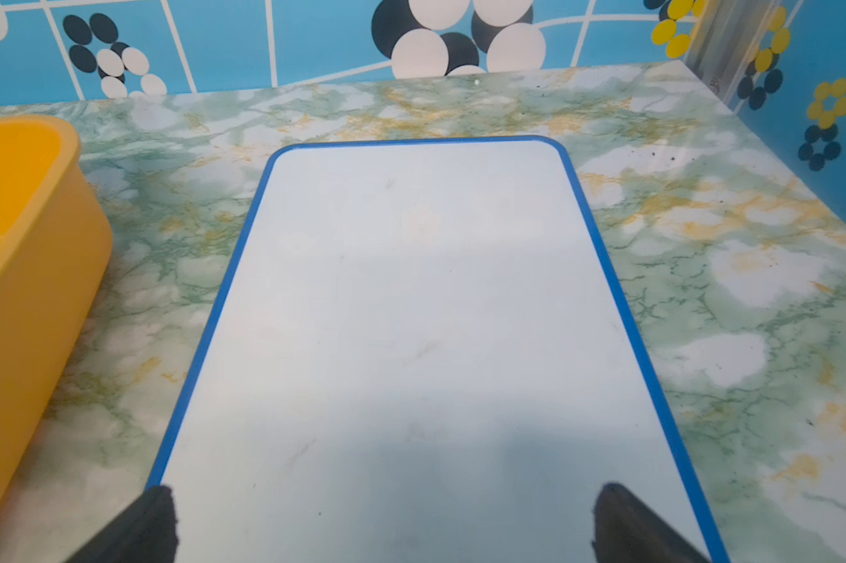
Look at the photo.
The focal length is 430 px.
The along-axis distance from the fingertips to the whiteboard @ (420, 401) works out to 8.1 centimetres.
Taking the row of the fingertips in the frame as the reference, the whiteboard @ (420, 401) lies above it.
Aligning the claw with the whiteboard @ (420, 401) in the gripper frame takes 2.3 centimetres to the right and 4.6 centimetres down.
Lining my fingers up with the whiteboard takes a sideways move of 2.3 centimetres to the right.
